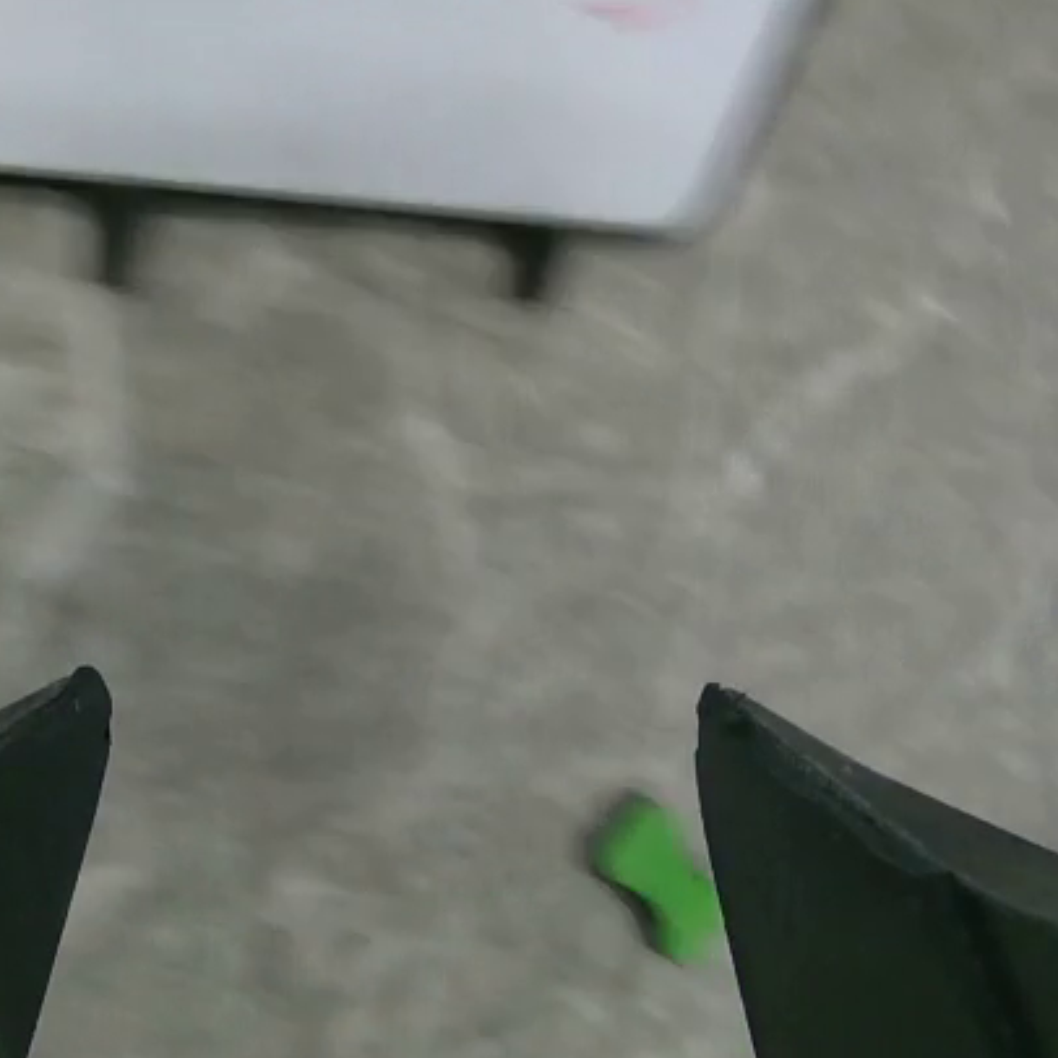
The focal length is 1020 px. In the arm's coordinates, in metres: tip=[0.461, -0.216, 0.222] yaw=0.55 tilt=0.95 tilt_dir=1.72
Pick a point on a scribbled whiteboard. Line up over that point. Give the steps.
Scribbled whiteboard: pixel (590, 89)
Going straight down, the gripper lands at: (120, 620)
Gap right in the image ≈ 0.132 m
Gap up in the image ≈ 0.171 m
Image right, in the arm's axes = (cos(yaw), sin(yaw)) = (cos(0.55), sin(0.55)) = (0.853, 0.523)
Image up, in the arm's axes = (-sin(yaw), cos(yaw)) = (-0.523, 0.853)
Move = gap right · image right + gap up · image up = 0.132 · (0.853, 0.523) + 0.171 · (-0.523, 0.853) = (0.023, 0.215) m
New position = tip + move = (0.461, -0.216) + (0.023, 0.215) = (0.484, -0.001) m
Length of the move = √(0.023² + 0.215²) = 0.216 m
Lined up before moving (within 0.02 m)? 0.216 ≥ 0.02, so no
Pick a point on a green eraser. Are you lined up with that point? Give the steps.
Green eraser: pixel (642, 853)
Going straight down, the gripper lands at: (120, 620)
Gap right in the image ≈ 0.198 m
Gap up in the image ≈ -0.096 m
Image right, in the arm's axes = (cos(yaw), sin(yaw)) = (cos(0.55), sin(0.55)) = (0.853, 0.523)
Image up, in the arm's axes = (-sin(yaw), cos(yaw)) = (-0.523, 0.853)
Move = gap right · image right + gap up · image up = 0.198 · (0.853, 0.523) + (-0.096) · (-0.523, 0.853) = (0.219, 0.022) m
New position = tip + move = (0.461, -0.216) + (0.219, 0.022) = (0.680, -0.194) m
Length of the move = √(0.219² + 0.022²) = 0.220 m
Lined up (within 0.02 m)? 0.220 ≥ 0.02, so no
